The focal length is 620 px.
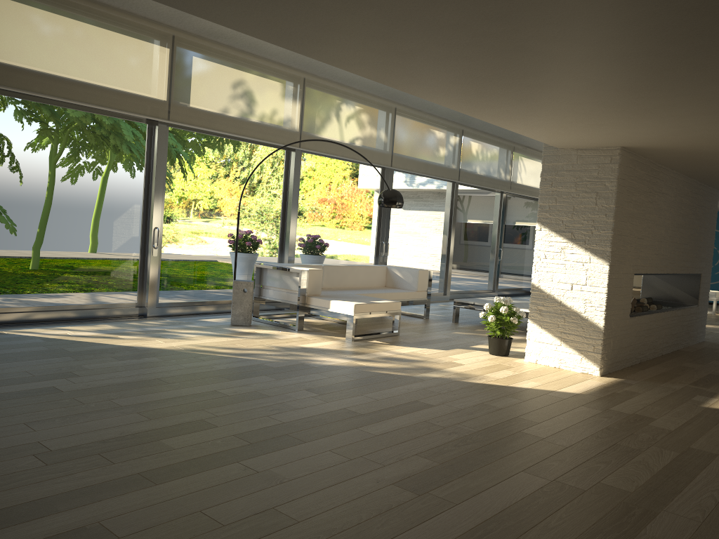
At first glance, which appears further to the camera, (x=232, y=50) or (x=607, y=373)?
(x=232, y=50)

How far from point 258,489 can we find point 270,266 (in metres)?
4.41

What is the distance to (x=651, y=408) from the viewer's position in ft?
14.3

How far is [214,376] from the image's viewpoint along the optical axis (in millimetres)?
4333

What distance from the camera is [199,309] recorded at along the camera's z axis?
7120mm

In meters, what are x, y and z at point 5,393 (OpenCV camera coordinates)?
(-2.04, 0.76, 3.58)

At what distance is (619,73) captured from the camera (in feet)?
10.1

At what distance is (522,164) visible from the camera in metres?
12.4

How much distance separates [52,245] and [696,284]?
7348mm

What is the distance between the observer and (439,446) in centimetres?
322

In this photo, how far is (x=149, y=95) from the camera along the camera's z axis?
6.31m

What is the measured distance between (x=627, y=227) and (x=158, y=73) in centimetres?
479

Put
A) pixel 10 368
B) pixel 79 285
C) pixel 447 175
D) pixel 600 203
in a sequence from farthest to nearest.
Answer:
pixel 447 175, pixel 79 285, pixel 600 203, pixel 10 368

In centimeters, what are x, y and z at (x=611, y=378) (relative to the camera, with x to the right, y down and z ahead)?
(212, 99, 526)

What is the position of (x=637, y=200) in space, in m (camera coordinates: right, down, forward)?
(2.53, -0.55, 5.65)

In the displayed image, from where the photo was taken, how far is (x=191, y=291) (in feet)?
23.2

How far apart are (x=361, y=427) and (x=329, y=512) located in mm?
1084

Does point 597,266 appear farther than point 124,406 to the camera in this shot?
Yes

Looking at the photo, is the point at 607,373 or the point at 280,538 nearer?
the point at 280,538

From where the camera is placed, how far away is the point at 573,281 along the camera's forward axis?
5.46 metres

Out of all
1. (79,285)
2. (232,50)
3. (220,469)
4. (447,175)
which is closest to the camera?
(220,469)

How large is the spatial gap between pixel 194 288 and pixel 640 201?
4.74 m

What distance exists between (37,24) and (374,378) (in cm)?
425
